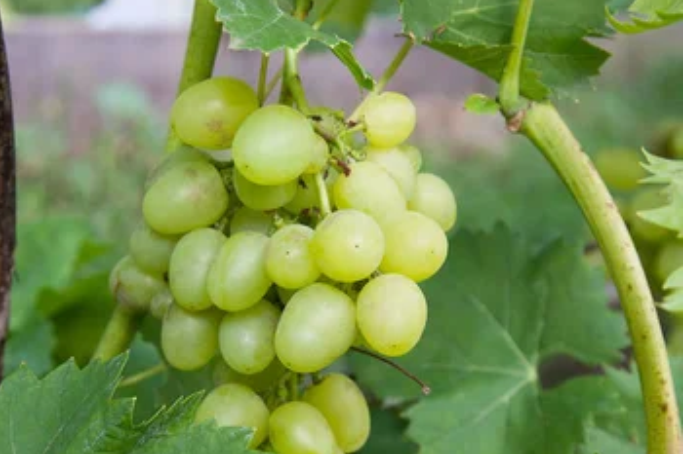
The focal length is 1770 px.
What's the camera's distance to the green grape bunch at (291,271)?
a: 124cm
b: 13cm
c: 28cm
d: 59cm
d: 59cm
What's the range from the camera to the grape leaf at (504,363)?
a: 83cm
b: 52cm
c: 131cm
a: 83cm
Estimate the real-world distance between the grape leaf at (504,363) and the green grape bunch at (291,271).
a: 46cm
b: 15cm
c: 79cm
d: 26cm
d: 26cm
